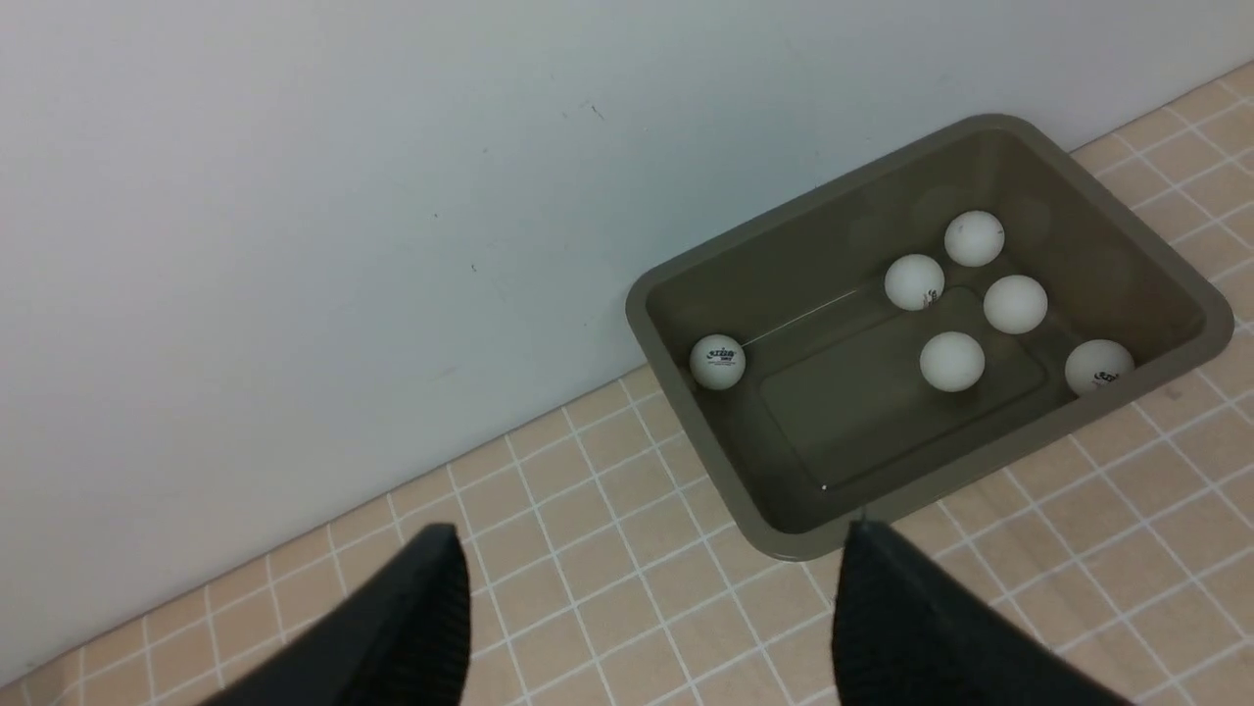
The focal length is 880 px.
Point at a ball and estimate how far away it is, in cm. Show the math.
Location: (916, 276)
Edge pixels: (885, 282), (943, 282)
Size in pixels = 943 − 885 = 58 px
Real size ≈ 4.0 cm
Depth = focal length × real size ÷ size in pixels = 880 × 4.0 ÷ 58 = 60.7 cm
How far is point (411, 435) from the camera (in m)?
0.632
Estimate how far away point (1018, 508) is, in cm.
55.6
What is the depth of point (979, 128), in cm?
60.8
